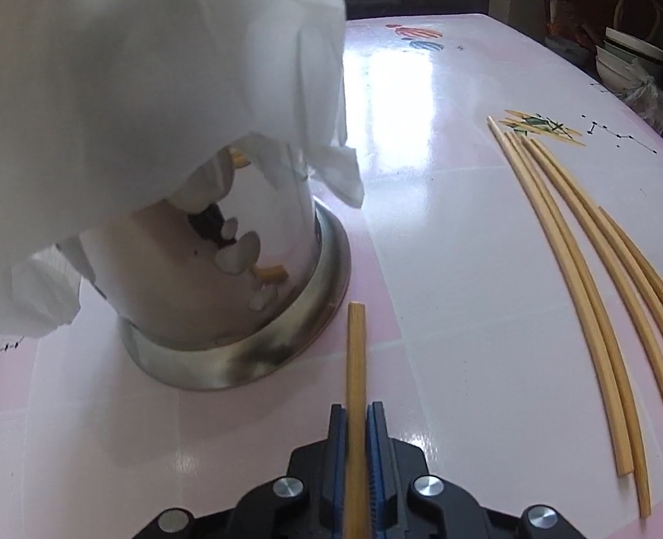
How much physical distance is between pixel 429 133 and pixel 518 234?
0.102 metres

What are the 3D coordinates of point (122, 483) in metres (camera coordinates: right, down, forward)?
(-0.088, 0.083, 0.113)

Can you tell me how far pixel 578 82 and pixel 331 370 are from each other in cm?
41.5

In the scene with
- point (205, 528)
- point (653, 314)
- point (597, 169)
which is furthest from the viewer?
point (597, 169)

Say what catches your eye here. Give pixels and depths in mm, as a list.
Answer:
- long bamboo chopstick (354, 356): 137 mm
- steel utensil holder (238, 309): 123 mm
- white plastic bag (112, 77): 45 mm

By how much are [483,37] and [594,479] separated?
511 millimetres

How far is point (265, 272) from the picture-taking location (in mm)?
120

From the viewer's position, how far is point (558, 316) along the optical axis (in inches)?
5.47

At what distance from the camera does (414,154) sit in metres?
0.217

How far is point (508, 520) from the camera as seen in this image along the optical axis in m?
0.061

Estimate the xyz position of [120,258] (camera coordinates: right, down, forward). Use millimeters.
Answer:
(-60, -5, 91)

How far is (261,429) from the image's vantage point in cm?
12.5

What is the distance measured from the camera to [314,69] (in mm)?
69

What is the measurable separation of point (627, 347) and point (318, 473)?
0.148 metres

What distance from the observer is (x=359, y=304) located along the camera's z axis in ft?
0.500

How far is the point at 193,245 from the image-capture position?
9.6 centimetres

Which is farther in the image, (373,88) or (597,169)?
(373,88)

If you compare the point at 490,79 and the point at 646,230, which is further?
the point at 490,79
